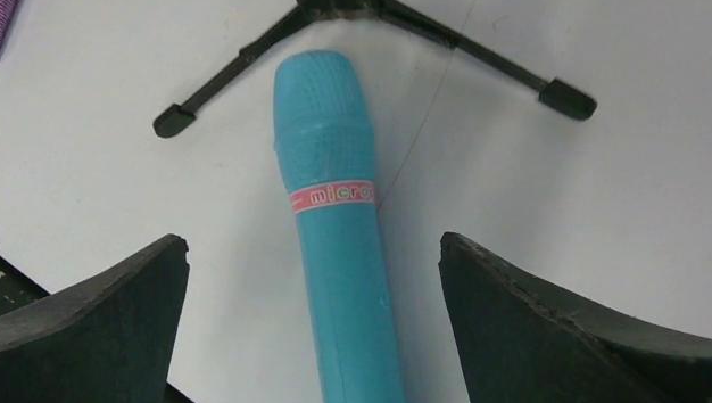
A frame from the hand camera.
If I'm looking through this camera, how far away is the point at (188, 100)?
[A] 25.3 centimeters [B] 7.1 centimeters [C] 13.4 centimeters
[A] 25.3 centimeters
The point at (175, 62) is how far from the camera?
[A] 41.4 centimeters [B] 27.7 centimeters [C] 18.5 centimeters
[B] 27.7 centimeters
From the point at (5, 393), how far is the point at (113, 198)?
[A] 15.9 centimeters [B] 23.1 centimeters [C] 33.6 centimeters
[B] 23.1 centimeters
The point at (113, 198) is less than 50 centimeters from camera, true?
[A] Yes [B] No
[A] Yes
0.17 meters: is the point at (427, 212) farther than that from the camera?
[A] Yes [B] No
[A] Yes
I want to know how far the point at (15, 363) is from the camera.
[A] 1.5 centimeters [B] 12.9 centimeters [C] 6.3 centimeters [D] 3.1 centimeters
[C] 6.3 centimeters
